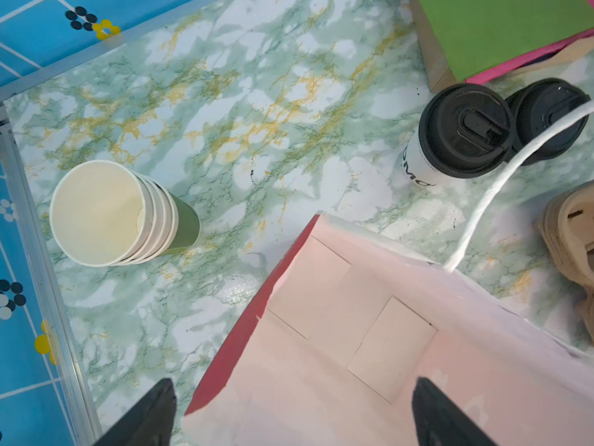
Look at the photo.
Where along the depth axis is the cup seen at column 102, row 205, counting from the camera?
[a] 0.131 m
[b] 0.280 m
[b] 0.280 m
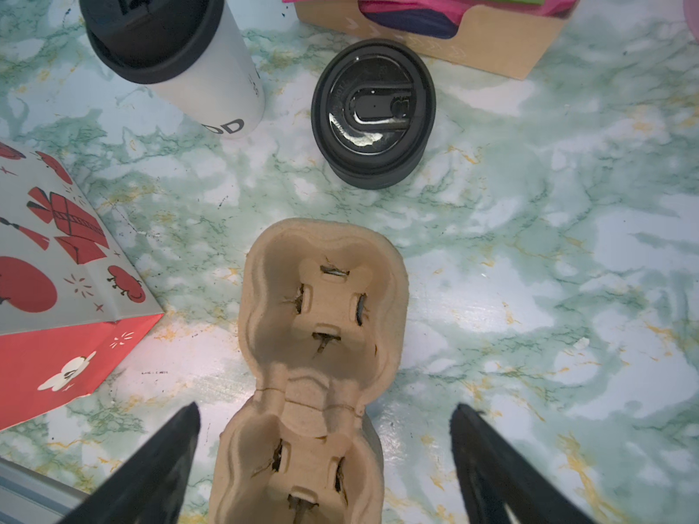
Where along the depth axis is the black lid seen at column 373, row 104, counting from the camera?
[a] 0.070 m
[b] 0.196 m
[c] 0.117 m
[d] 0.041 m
[b] 0.196 m
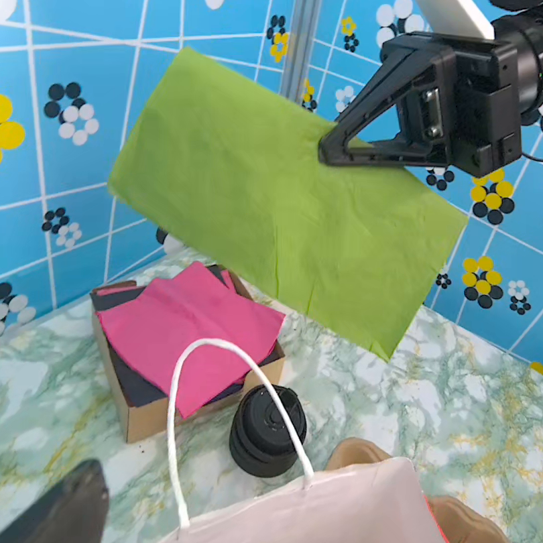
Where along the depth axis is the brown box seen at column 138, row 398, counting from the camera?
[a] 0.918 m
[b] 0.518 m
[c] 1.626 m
[b] 0.518 m
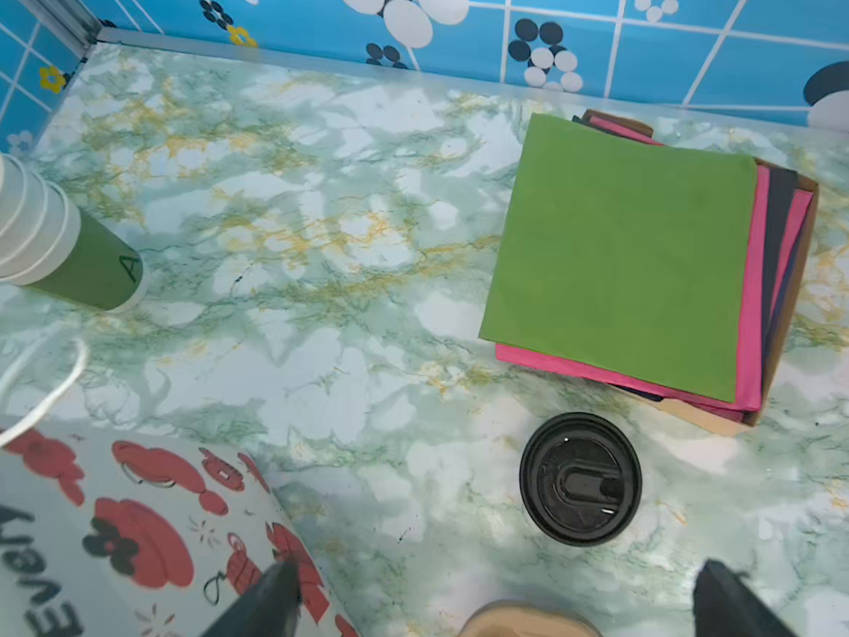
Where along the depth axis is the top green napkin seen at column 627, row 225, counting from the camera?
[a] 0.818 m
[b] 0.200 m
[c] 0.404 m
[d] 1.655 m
[c] 0.404 m
